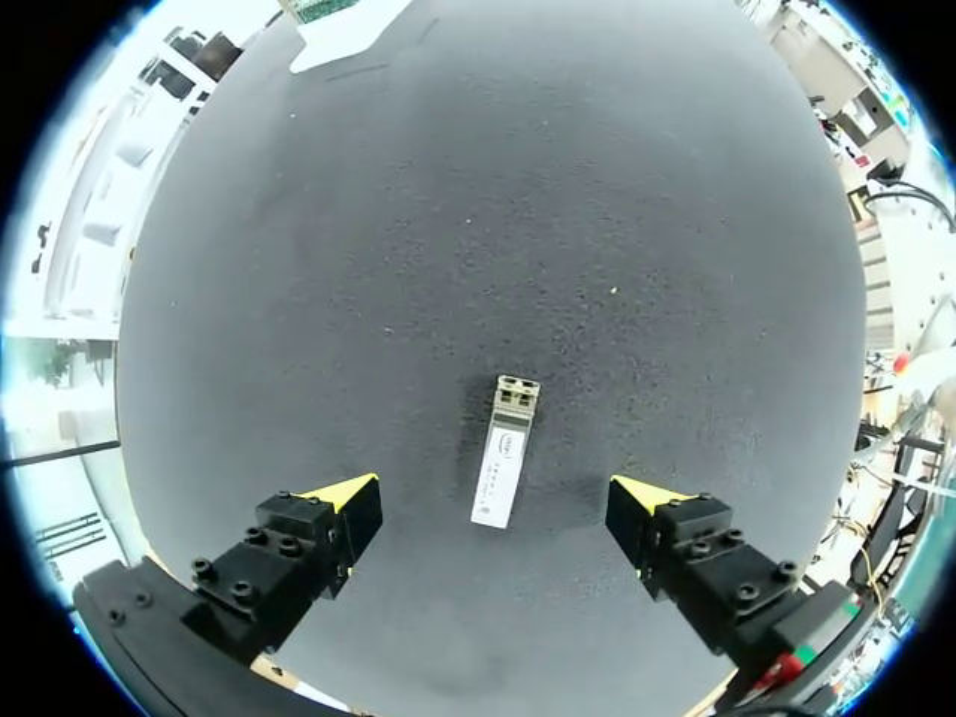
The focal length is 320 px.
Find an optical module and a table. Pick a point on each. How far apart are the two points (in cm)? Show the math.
Optical module: pixel (507, 453), depth ≈ 10.5 cm
Table: pixel (598, 179), depth ≈ 11.0 cm
Offset across the image ≈ 11.5 cm
Depth offset = 11.0 − 10.5 = 0.5 cm
Total distance = √(offset across the image² + depth offset²) = √(11.5² + 0.5²) = 11.5 cm
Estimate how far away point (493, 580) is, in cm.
11.3
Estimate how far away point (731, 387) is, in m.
0.104
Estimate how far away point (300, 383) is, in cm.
12.2
